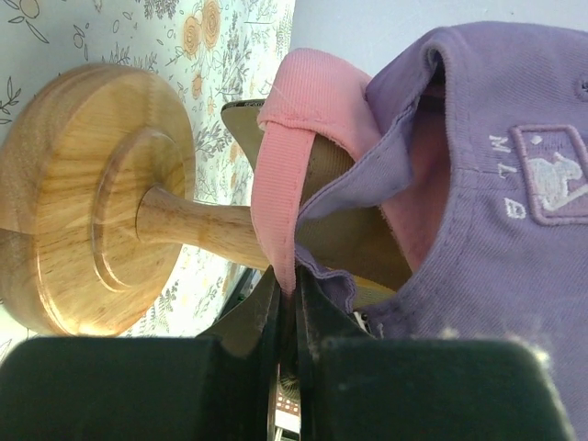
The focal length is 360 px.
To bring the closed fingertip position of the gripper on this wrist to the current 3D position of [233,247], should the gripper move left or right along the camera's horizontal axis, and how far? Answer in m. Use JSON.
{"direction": "left", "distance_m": 0.030}

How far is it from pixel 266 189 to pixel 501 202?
82 millimetres

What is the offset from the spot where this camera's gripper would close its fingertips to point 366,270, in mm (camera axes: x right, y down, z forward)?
(35, 2, 12)

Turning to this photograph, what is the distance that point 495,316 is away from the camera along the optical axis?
4.79 inches

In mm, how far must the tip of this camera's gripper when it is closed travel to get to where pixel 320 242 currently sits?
19

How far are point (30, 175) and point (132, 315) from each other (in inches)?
4.58

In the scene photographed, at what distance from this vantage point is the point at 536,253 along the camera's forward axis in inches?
4.85

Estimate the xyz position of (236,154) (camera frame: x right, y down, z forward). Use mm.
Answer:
(-75, -89, 450)

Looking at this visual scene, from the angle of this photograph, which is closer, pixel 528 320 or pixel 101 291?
pixel 528 320

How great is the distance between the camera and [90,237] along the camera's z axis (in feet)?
0.521

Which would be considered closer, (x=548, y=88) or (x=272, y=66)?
(x=548, y=88)

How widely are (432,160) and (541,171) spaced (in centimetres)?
3.8

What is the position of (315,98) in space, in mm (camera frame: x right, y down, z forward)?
(7, -45, 126)

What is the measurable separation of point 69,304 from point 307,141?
13.2 centimetres

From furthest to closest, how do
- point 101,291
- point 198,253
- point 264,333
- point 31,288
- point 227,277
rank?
point 227,277 → point 198,253 → point 101,291 → point 31,288 → point 264,333

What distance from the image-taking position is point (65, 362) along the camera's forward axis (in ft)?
0.107

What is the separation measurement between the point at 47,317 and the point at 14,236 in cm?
4.0

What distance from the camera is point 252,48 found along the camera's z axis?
16.75 inches

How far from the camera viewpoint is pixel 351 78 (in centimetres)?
14.4

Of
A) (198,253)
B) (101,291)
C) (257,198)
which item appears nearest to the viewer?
(257,198)

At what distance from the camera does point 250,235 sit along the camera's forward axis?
0.616ft

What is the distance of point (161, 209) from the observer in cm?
19.4

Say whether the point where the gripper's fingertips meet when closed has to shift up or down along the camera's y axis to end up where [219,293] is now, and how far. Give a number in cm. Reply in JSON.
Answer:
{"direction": "down", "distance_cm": 7.8}

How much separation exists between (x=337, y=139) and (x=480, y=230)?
5.9 centimetres

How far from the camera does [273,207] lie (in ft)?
0.387

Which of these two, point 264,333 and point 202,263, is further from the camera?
point 202,263

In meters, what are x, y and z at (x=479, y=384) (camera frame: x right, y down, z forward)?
(0.016, 0.014, 0.032)
